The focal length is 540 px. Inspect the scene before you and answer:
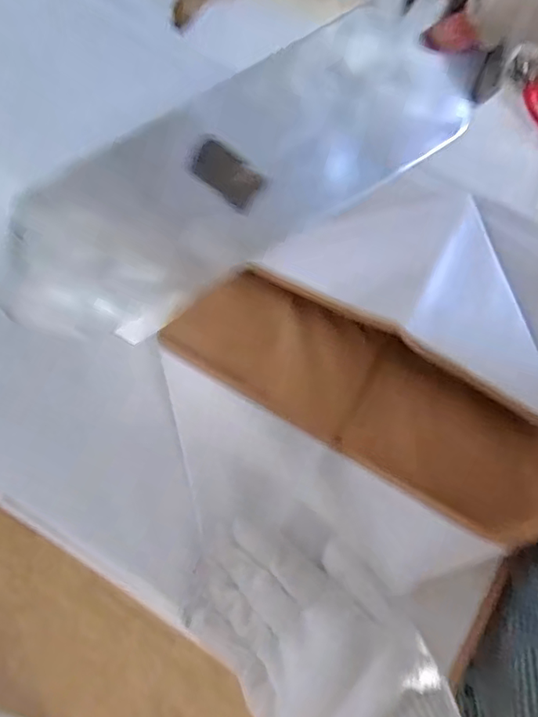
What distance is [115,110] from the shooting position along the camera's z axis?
430mm

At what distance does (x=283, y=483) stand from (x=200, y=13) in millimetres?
411

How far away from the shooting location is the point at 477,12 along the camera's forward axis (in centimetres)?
30.6

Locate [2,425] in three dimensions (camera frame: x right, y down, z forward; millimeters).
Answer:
(-174, 43, 359)

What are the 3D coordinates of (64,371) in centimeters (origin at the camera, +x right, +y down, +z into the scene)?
(-14.1, 0.9, 37.8)

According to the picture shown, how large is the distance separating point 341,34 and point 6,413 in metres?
0.314

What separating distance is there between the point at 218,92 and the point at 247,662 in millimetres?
319

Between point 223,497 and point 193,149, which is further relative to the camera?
point 223,497

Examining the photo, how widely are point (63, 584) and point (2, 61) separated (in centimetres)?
40.9

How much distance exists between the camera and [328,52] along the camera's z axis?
31.0 cm

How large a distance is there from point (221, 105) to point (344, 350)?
177mm

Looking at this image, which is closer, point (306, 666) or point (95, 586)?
point (306, 666)

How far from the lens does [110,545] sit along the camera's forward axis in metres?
0.342

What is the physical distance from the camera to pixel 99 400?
37.5 centimetres

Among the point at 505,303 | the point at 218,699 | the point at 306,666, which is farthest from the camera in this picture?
the point at 505,303

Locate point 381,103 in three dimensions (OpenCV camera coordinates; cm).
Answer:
(7.1, -16.1, 33.7)

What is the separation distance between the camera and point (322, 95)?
32.0 cm

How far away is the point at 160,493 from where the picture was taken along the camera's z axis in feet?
1.172

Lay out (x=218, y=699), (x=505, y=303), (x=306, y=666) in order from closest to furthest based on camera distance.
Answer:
(x=306, y=666), (x=218, y=699), (x=505, y=303)

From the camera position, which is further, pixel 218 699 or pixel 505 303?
pixel 505 303

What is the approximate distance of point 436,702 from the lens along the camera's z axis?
0.289 metres

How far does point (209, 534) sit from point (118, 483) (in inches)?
2.64

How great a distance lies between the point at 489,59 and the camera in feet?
1.075
